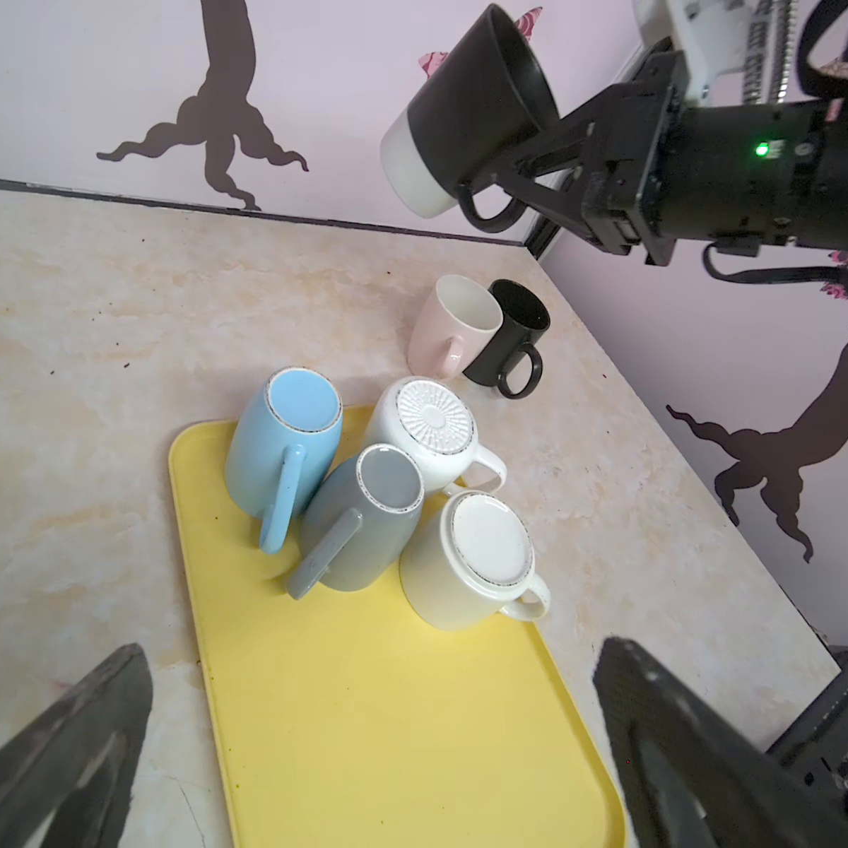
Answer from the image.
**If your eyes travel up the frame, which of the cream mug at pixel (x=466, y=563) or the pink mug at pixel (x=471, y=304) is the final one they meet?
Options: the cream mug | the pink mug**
the pink mug

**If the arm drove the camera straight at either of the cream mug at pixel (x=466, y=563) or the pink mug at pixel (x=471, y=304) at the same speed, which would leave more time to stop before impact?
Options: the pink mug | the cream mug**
the pink mug

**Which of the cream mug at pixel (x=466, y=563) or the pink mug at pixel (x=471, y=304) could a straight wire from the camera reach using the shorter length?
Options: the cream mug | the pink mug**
the cream mug

